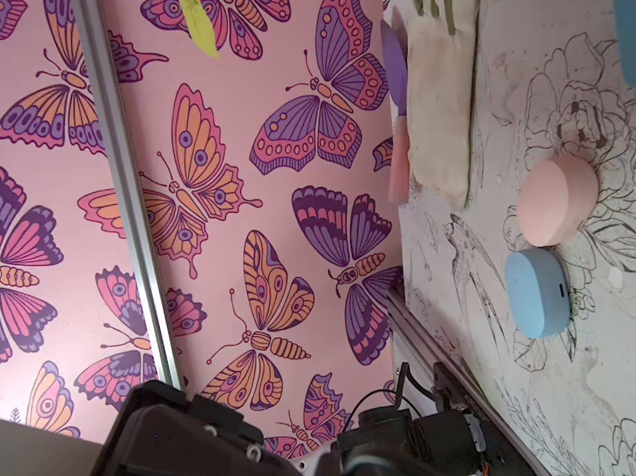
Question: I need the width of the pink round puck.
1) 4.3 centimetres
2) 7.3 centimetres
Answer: 1

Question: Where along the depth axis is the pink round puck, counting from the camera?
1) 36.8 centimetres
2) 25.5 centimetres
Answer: 2

